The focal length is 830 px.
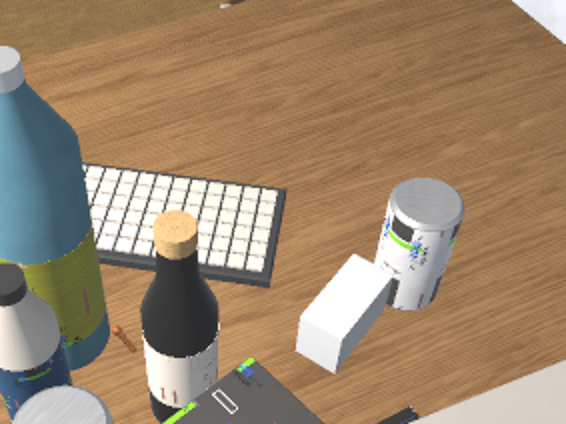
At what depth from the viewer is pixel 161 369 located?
2.110 feet

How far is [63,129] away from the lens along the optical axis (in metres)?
0.595

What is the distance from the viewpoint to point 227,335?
78.3 cm

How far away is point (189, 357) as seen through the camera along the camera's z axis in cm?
62.7

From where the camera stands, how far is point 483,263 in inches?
34.11

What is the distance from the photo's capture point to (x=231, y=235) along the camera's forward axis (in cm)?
84.9

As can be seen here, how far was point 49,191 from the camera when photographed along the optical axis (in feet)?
1.920
